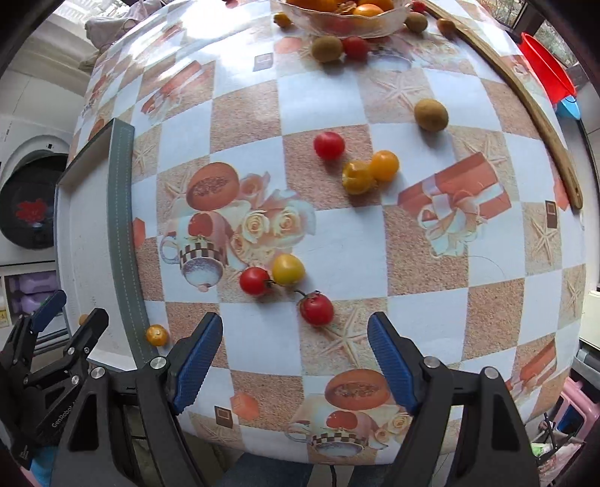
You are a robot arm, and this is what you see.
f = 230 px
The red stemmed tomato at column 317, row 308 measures 22 mm across.
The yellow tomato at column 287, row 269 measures 22 mm across.
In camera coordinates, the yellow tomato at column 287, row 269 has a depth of 150 mm.
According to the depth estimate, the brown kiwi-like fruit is 117 mm from the camera.
